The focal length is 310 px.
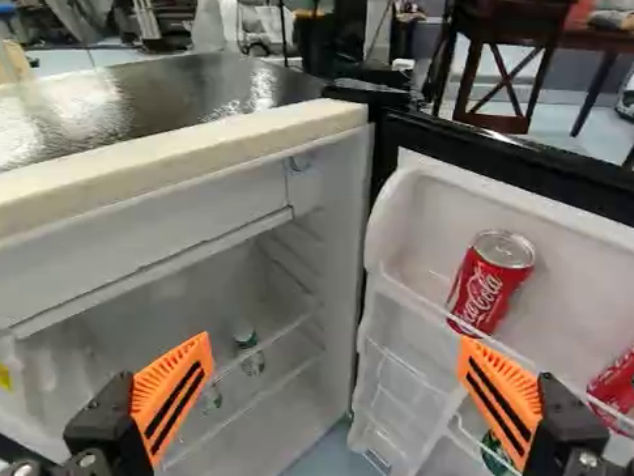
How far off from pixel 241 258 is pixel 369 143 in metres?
0.503

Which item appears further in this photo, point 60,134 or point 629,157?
point 629,157

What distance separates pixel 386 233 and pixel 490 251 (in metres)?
0.108

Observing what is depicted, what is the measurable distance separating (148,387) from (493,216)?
29.9cm

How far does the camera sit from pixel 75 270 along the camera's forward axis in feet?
1.034

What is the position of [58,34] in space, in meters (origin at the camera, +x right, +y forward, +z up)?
(-4.890, 6.597, 3.824)

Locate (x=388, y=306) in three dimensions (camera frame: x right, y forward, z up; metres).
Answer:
(0.096, 0.399, -0.092)

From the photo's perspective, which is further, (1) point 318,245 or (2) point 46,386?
(1) point 318,245

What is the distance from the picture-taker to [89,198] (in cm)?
22.5

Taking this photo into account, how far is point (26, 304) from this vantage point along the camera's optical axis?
30.0 centimetres

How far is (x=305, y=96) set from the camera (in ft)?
1.209

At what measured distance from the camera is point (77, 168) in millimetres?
233

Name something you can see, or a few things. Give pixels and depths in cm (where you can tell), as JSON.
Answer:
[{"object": "green-capped bottle", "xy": [247, 353]}, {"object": "mini fridge", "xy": [157, 168], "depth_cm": 24.4}, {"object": "hinge", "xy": [387, 98], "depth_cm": 34.0}]

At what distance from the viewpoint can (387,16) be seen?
1699 mm

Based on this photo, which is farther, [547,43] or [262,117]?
[547,43]

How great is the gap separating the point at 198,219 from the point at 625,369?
1.400 feet

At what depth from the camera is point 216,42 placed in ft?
9.781

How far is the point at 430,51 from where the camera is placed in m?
2.842
